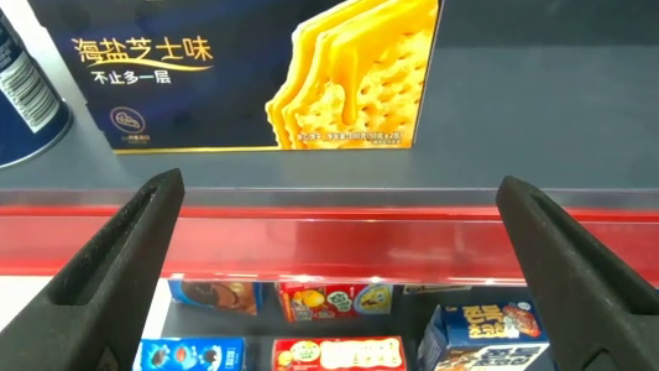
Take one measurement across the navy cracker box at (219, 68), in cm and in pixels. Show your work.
Real size: about 16.6 cm
Edge pixels: (68, 68), (428, 68)
Size in pixels = 428 - 68 = 360 px
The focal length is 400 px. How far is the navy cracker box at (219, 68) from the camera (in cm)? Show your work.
Depth = focal length * real size / size in pixels = 400 * 16.6 / 360 = 18.4 cm
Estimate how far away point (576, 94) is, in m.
0.235
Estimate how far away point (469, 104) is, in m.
0.232
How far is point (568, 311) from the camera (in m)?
0.090
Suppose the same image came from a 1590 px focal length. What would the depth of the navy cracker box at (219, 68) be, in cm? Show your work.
Depth = focal length * real size / size in pixels = 1590 * 16.6 / 360 = 73.3 cm
